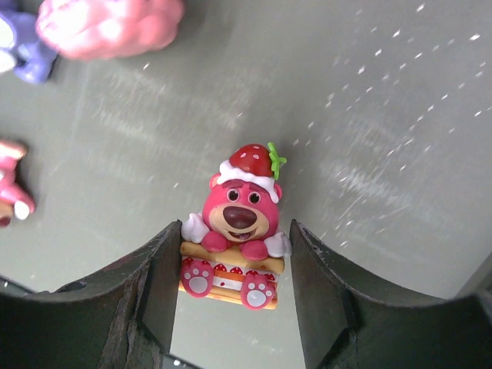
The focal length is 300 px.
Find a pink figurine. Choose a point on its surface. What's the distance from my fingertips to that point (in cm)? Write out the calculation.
Where the fingertips would meet: at (238, 228), depth ≈ 14.9 cm
Pink figurine: at (86, 30), depth ≈ 12.1 cm
Forward = object depth - fingertip depth = 12.1 - 14.9 = -2.8 cm
Right of the fingertips ≈ -6.1 cm
Down from the fingertips ≈ -8.4 cm
Distance = sqrt(forward^2 + right^2 + down^2) = sqrt((-2.8)^2 + (-6.1)^2 + (-8.4)^2) = 10.8 cm
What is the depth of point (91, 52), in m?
0.134
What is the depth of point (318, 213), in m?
0.185
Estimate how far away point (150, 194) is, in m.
0.197
